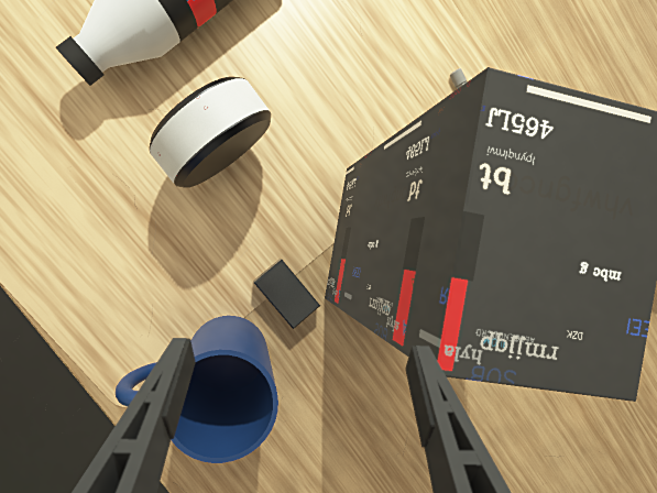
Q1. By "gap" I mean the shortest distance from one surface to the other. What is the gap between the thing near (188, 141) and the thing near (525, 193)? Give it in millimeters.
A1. 72 millimetres

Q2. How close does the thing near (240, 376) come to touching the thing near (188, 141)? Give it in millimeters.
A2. 103 millimetres

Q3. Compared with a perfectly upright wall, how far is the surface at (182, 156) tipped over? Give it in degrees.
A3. 51 degrees

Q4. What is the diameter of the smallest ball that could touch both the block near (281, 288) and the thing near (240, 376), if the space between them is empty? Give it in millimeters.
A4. 22 millimetres

